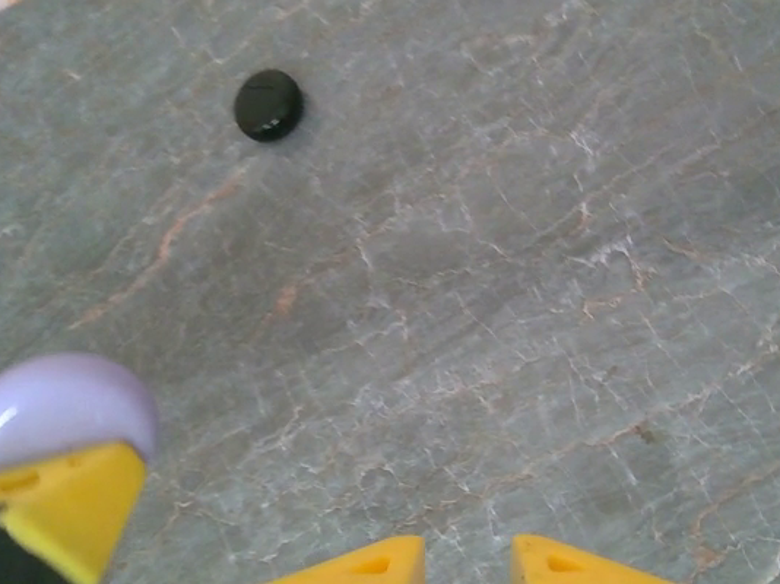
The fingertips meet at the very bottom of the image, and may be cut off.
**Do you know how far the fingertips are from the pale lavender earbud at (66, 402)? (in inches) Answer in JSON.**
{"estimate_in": 5.4}

